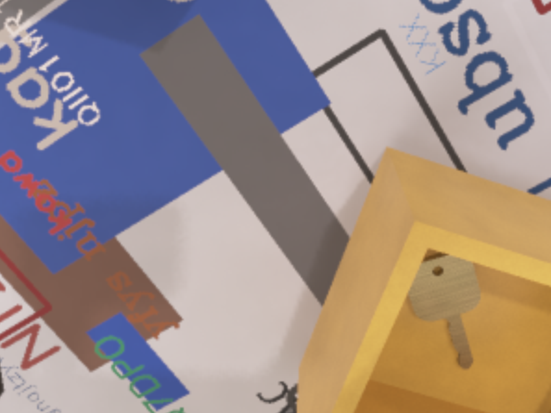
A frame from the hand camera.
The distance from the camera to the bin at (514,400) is 23.5 centimetres.
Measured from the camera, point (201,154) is 20.7 centimetres away.
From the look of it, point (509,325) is 22.2 centimetres from the camera.
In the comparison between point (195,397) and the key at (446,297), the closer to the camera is the key at (446,297).
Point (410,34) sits 18.6 centimetres from the camera.
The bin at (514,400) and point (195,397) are 12.9 centimetres apart.
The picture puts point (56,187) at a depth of 21.6 centimetres.
